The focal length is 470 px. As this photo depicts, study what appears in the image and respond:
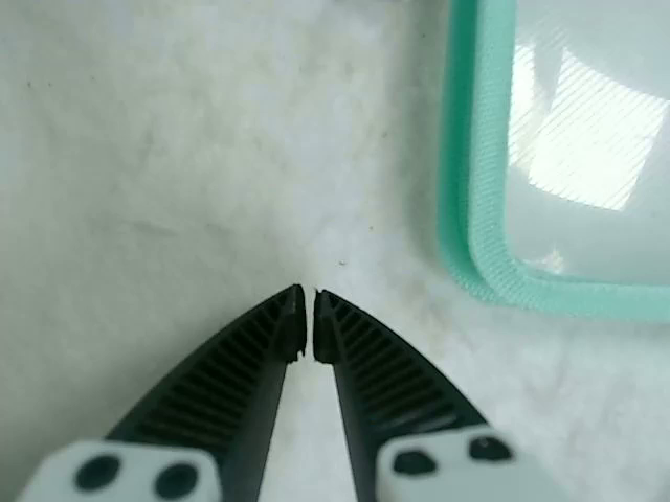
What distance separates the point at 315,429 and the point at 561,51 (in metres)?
0.153

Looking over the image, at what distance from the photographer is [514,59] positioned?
0.535ft

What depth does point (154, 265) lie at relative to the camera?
147 mm

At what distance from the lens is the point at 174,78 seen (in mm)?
151

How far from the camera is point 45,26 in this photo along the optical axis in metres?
0.146

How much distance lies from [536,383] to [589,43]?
0.397ft

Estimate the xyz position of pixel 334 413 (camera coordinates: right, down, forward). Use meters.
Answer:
(-0.003, 0.051, 0.149)

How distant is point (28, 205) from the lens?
0.143m

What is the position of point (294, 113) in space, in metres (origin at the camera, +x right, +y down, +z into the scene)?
(-0.016, -0.045, 0.155)

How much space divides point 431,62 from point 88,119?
4.44 inches

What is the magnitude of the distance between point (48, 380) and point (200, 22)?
120 mm

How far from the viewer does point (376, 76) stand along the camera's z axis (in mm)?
159

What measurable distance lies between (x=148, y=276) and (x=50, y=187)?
4.0cm

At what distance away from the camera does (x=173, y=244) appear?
14.8 cm

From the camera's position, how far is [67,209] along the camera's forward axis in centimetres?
14.5

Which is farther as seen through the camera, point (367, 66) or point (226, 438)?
point (367, 66)

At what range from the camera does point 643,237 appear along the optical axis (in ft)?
0.542

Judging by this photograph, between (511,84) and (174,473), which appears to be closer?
(174,473)

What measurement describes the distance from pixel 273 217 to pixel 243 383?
66 millimetres

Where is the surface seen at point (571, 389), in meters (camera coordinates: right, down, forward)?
(0.076, 0.046, 0.159)

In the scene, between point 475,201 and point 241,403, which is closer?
point 241,403
